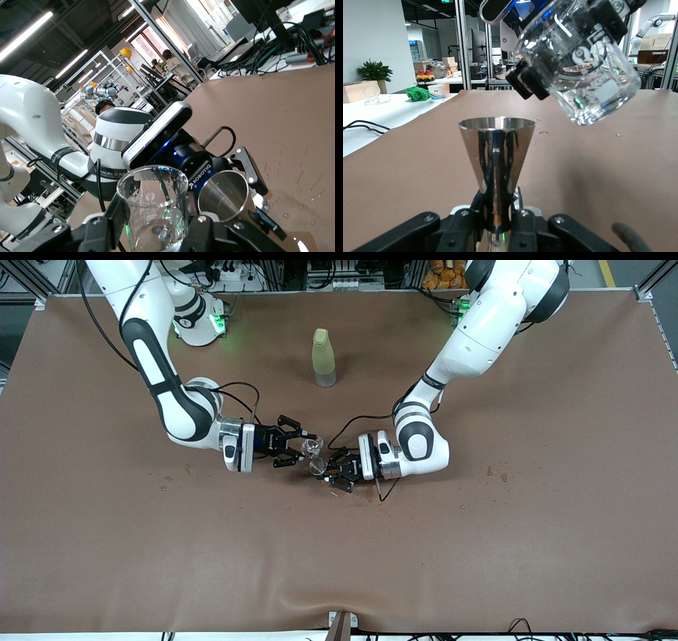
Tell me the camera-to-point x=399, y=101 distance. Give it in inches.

42.9 in

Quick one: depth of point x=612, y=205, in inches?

11.9 in

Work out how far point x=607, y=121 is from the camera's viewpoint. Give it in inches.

25.9 in

